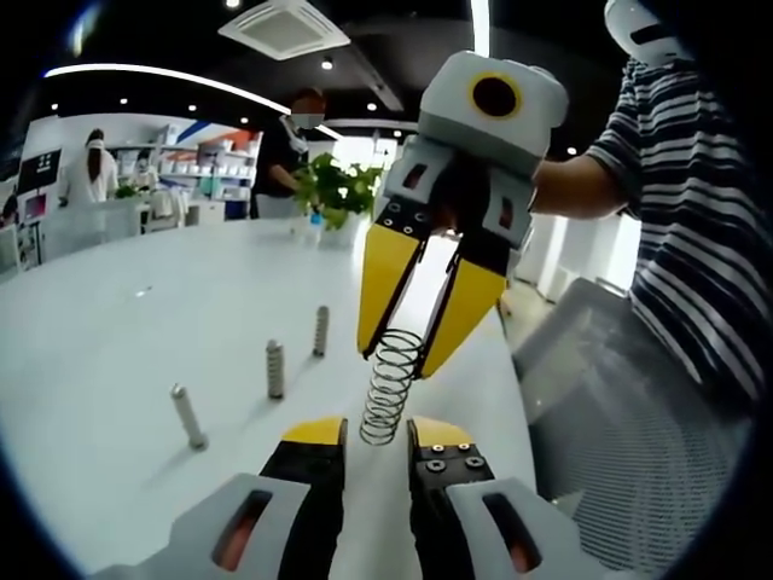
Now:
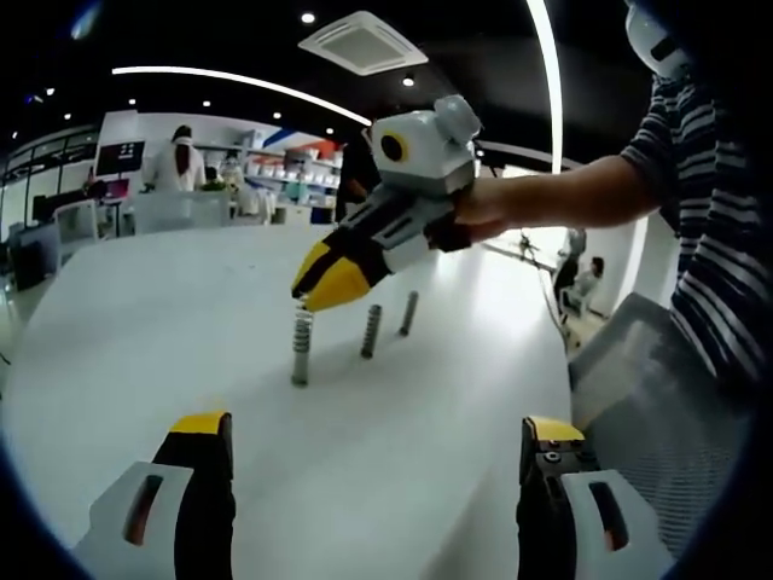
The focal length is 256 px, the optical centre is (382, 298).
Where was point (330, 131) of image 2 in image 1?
[245, 120]
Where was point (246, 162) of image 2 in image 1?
[160, 160]
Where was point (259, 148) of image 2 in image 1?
[172, 143]
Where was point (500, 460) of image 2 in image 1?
hidden
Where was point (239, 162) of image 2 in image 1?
[153, 161]
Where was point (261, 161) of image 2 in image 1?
[175, 157]
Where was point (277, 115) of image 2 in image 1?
[192, 107]
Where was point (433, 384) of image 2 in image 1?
[359, 421]
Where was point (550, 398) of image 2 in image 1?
[500, 406]
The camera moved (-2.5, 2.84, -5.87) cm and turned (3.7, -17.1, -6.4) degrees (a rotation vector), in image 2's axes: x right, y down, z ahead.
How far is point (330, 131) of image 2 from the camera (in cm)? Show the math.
In image 1: (245, 120)
Lens distortion: too large to triangulate
Depth by eye ≈ 457.7 cm
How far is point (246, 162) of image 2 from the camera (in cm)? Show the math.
In image 1: (160, 160)
Lens distortion: too large to triangulate
Depth by eye ≈ 374.5 cm
